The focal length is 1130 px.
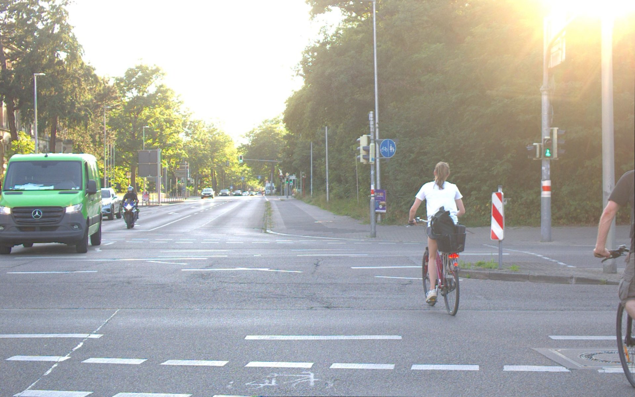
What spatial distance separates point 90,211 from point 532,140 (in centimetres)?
1856

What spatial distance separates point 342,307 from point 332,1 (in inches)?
1340

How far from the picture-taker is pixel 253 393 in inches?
330

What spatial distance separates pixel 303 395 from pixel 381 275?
1044 cm

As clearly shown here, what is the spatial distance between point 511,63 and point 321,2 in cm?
1243

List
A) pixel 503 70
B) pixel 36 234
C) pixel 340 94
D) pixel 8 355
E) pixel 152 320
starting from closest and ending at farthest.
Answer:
1. pixel 8 355
2. pixel 152 320
3. pixel 36 234
4. pixel 503 70
5. pixel 340 94

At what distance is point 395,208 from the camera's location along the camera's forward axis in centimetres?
4351

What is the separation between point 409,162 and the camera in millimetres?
42645

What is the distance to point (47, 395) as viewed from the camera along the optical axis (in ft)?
27.3

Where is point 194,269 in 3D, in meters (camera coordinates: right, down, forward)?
(-2.11, 1.31, 19.89)

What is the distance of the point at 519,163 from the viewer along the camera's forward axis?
44572 mm

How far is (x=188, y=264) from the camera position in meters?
21.1

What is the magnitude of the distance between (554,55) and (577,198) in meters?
4.85

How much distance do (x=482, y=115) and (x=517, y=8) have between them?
12.3 feet

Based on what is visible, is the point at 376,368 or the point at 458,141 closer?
the point at 376,368

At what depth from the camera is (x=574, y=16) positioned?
30.2 metres

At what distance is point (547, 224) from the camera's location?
37909mm

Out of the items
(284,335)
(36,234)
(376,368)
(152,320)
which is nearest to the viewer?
(376,368)

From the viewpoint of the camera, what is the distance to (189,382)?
8847mm

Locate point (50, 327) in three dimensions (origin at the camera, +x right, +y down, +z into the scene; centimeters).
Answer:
(-288, 143, 1232)

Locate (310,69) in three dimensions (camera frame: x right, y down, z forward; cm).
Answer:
(-22, -520, 4739)

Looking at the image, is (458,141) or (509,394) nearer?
(509,394)

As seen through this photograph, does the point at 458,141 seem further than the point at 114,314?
Yes
